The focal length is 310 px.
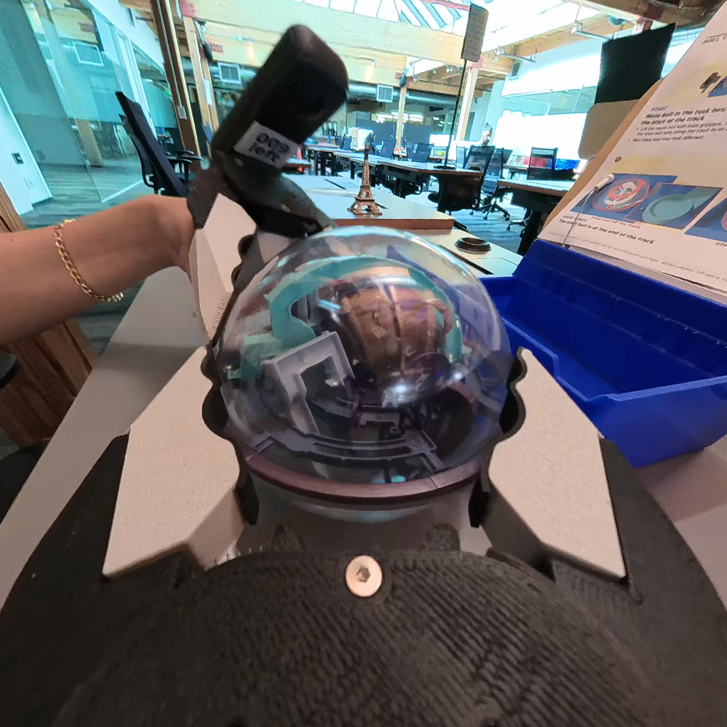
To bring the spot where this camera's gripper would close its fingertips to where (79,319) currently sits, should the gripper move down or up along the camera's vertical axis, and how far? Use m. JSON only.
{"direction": "up", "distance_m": 0.236}

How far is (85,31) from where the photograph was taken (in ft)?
13.931

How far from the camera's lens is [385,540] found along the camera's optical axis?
178 mm

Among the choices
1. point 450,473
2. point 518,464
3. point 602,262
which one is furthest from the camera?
point 602,262

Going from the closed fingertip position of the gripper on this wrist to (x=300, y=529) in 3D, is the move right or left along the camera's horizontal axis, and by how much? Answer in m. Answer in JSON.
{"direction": "left", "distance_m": 0.037}

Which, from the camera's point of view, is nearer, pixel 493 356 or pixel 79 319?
pixel 493 356

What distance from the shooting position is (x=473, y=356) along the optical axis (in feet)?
0.391

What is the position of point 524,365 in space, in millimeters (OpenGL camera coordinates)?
(57, -1, -109)

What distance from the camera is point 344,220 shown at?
81.2 cm

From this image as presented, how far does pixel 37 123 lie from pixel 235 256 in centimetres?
602.8

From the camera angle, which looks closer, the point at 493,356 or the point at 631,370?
the point at 493,356

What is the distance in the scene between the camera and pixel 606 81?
4.768 ft

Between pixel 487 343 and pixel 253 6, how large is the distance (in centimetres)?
742.3

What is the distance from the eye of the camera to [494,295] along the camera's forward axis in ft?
1.441

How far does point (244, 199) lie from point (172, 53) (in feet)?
17.758

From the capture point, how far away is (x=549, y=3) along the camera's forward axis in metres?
4.753

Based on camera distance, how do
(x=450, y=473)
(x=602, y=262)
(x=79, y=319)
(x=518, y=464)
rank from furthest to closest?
(x=79, y=319) → (x=602, y=262) → (x=450, y=473) → (x=518, y=464)

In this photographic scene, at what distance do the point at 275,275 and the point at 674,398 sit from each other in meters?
0.207

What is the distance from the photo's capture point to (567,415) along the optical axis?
3.44 inches

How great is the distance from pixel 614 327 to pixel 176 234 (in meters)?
0.424

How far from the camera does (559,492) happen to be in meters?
0.067

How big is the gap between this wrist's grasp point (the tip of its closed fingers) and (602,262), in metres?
0.326

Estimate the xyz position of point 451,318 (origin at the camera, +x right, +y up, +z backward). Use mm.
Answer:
(35, 18, -121)

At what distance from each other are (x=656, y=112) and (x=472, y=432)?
19.23 inches

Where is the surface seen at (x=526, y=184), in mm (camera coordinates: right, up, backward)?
(1027, 1124, -1916)

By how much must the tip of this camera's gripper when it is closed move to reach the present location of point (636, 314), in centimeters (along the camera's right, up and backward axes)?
(26.9, 3.4, -14.8)

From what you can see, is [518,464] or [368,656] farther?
[518,464]
